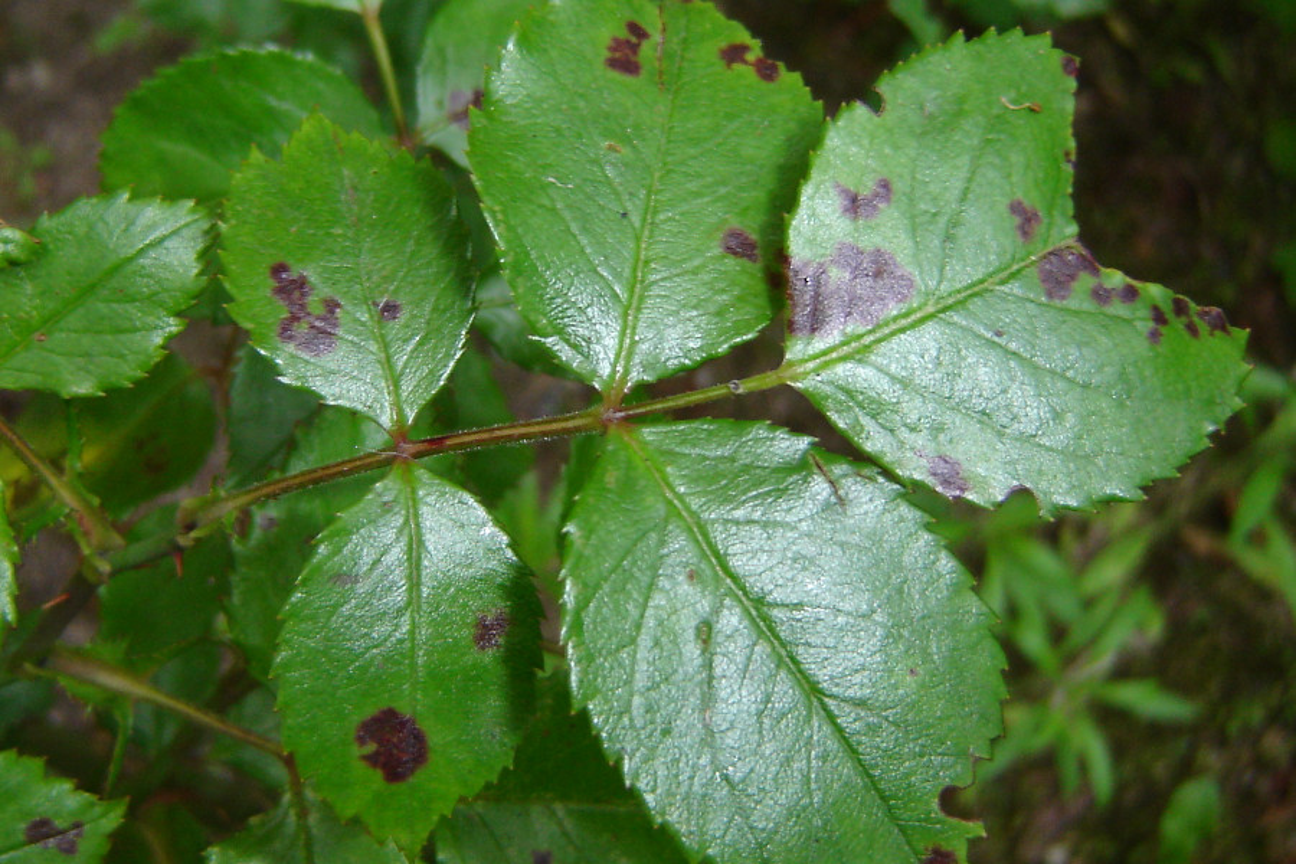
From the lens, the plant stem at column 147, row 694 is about 4.5 in away.
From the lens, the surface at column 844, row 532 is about 4.0 in away.
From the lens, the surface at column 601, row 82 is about 4.2 in away.
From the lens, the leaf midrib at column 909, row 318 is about 4.1 in away.
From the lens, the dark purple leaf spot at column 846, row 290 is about 4.2 in away.
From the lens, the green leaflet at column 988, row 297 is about 4.2 in away.
